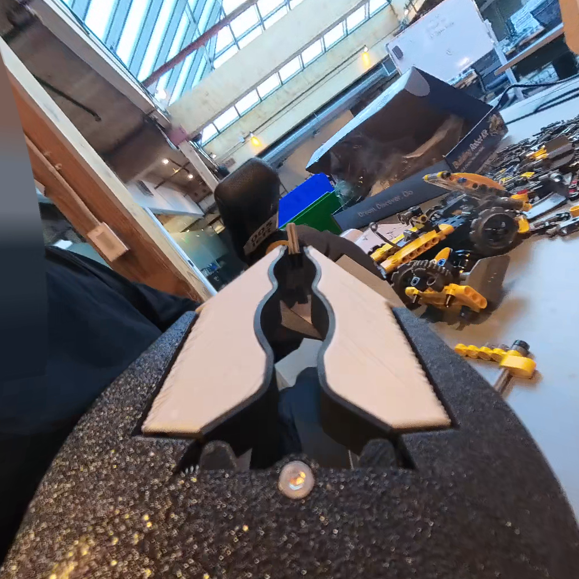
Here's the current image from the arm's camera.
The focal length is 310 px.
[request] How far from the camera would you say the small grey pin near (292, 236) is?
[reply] 0.145 meters
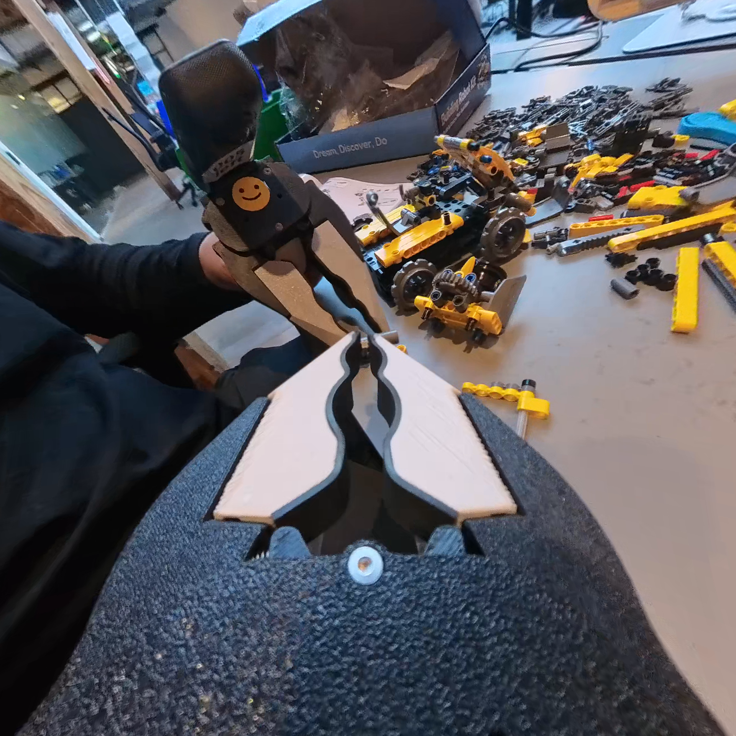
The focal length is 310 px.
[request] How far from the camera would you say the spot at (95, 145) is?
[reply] 4.678 meters
